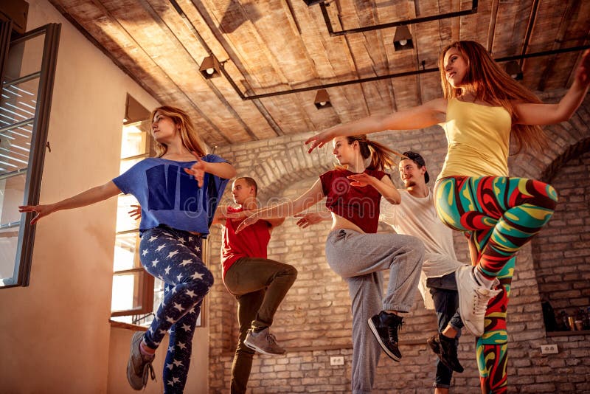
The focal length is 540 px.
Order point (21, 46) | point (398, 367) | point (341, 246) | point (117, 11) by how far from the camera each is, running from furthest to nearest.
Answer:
point (398, 367) → point (117, 11) → point (21, 46) → point (341, 246)

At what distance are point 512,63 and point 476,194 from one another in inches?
164

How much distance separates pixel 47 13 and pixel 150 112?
5.56 feet

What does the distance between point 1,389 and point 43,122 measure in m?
1.83

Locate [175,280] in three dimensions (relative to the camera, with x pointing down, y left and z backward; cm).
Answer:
(39, 56, -254)

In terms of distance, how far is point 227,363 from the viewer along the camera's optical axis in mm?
6656

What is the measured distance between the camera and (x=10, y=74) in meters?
4.11

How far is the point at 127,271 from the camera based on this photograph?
209 inches

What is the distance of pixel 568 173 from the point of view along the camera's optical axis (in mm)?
6555

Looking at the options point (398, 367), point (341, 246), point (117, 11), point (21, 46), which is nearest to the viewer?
point (341, 246)

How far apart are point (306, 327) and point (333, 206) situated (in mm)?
3873

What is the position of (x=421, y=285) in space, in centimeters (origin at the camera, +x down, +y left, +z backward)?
(61, -88, -376)

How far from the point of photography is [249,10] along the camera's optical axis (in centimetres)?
503

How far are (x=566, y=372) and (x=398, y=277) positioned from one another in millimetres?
3925

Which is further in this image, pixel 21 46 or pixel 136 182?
pixel 21 46

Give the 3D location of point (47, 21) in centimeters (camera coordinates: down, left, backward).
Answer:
(-152, 214, -467)

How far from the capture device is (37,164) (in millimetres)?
3391

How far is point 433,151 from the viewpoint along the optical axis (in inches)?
263

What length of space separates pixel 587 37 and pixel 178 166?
4.81 metres

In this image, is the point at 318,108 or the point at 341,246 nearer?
the point at 341,246

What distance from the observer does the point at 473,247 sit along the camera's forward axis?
2586 mm

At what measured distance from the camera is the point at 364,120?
8.86 ft

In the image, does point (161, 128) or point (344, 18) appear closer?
point (161, 128)
